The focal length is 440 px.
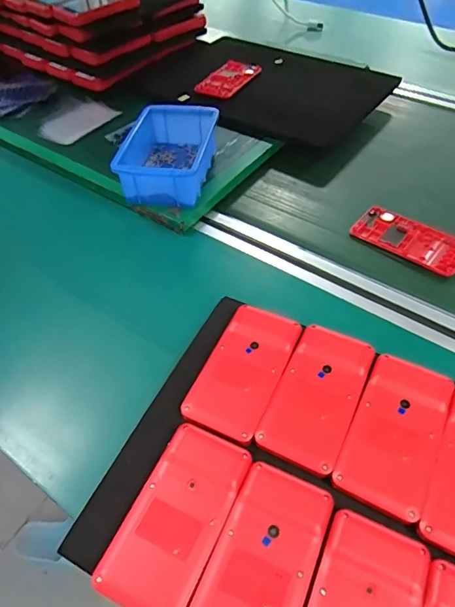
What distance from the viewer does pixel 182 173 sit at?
0.48 m

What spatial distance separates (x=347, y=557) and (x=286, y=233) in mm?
345

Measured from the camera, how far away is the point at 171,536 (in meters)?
0.29

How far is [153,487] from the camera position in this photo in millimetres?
315

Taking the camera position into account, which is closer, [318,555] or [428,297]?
[318,555]

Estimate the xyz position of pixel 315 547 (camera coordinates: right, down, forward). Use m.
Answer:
(0.057, 0.158, 0.286)

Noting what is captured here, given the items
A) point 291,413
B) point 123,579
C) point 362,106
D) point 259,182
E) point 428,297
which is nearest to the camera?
point 123,579

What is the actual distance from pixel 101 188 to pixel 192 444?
14.66 inches

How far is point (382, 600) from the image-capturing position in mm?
266

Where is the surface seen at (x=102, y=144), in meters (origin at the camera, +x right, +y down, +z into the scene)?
(-0.181, -0.230, 0.642)

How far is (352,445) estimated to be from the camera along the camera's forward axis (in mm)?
328

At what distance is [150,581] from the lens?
278mm

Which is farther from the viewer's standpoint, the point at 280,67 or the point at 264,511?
the point at 280,67

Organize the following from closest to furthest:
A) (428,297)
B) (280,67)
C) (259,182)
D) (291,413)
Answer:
(291,413)
(428,297)
(259,182)
(280,67)

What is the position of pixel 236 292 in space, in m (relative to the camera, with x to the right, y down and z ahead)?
(0.011, -0.014, 0.529)

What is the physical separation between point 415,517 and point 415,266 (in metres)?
0.27

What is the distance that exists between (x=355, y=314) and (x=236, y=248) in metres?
0.16

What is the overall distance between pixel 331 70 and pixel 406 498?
68.7 cm

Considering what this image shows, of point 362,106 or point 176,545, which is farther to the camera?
point 362,106

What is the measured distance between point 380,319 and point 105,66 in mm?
578

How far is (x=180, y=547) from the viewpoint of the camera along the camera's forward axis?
0.946ft

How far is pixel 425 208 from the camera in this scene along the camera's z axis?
54.3cm

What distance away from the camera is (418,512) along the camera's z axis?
0.975ft
